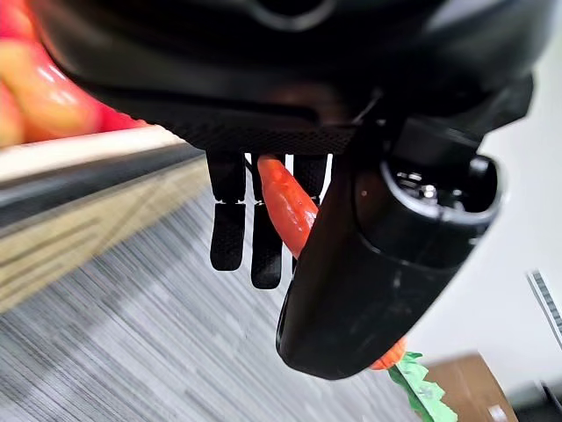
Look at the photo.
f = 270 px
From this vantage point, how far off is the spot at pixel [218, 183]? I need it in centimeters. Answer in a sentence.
In this image, the depth of the spot at pixel [218, 183] is roughly 15.5 centimeters.
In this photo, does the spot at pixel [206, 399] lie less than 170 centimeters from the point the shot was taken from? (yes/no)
Yes.
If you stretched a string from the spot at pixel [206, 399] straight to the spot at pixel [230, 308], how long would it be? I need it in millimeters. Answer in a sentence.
The vector from the spot at pixel [206, 399] to the spot at pixel [230, 308] has a length of 340 millimeters.
